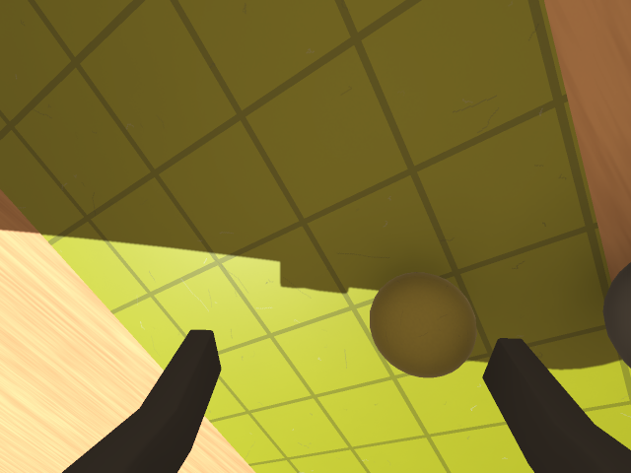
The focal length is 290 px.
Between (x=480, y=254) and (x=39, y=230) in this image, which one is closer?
(x=480, y=254)

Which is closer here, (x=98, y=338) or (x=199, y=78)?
(x=199, y=78)

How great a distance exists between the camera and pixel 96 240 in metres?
0.152

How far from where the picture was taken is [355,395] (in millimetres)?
167

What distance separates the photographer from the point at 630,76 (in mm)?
91

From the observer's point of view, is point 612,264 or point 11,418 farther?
point 11,418

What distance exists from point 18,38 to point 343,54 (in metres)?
0.130

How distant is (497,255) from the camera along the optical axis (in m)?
0.121

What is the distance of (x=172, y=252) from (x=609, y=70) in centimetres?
18.4

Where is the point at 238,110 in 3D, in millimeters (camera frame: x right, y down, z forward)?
(-30, -49, 114)

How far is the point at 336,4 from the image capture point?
0.095m

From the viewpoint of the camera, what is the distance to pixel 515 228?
115 millimetres

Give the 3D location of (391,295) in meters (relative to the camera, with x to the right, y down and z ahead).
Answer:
(0.028, 0.022, 0.108)

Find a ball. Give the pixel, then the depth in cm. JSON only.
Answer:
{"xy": [423, 324], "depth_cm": 9.8}

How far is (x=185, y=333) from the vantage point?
0.555 ft

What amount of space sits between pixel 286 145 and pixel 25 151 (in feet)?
0.415

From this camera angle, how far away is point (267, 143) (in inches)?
4.61

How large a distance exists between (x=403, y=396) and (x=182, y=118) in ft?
0.580
